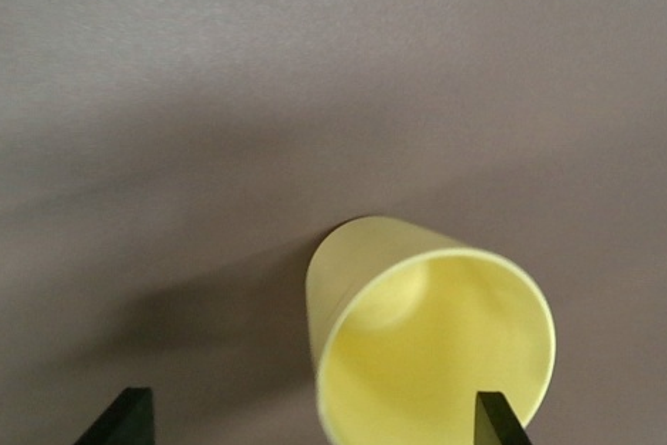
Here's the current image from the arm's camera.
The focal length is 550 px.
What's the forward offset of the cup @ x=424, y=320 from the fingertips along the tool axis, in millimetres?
77 mm
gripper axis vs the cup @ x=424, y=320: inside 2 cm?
no
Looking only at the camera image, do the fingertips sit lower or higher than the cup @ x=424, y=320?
lower
